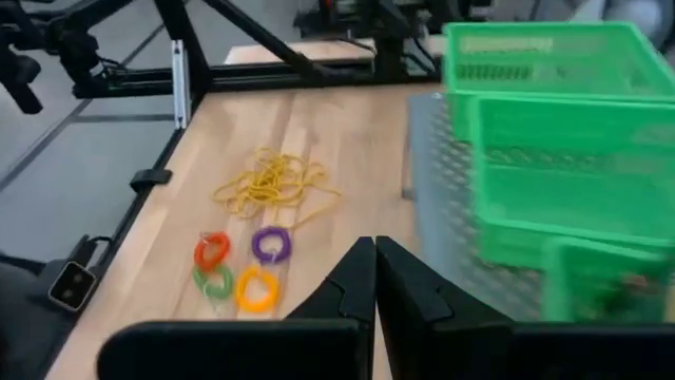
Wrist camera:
<question>How far back from the lens is the surface at (194, 280)?
A) 34.4 in
B) 7.2 in
C) 15.8 in</question>
<answer>C</answer>
<question>Of the surface at (20, 343) and the surface at (483, 31), which sits deeper in the scene?
A) the surface at (20, 343)
B) the surface at (483, 31)</question>
<answer>A</answer>
<question>Can you tell how far the surface at (213, 198) is from the camera?
A) 56.8 in
B) 19.0 in
C) 32.8 in
D) 98.3 in</question>
<answer>B</answer>
